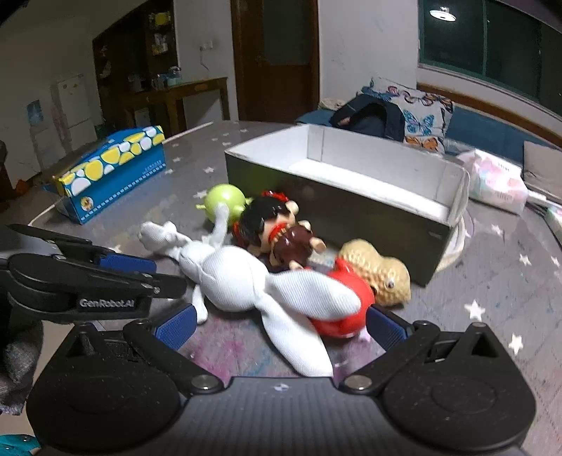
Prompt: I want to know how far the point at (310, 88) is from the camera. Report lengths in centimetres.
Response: In this image, the depth of the point at (310, 88) is roughly 200.5 centimetres.

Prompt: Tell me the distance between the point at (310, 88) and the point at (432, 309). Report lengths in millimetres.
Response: The segment joining the point at (310, 88) and the point at (432, 309) has a length of 2303 millimetres.

